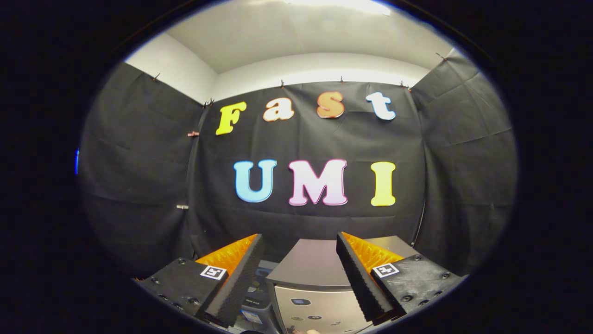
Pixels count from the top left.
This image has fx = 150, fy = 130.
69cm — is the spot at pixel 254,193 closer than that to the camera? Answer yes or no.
no
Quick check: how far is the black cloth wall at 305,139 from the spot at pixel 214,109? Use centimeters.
about 102.5cm
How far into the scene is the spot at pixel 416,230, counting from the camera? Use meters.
about 0.700m
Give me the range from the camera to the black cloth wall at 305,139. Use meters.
about 0.950m
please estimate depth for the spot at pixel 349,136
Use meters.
about 0.893m
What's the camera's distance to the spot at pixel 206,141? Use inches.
about 44.0in
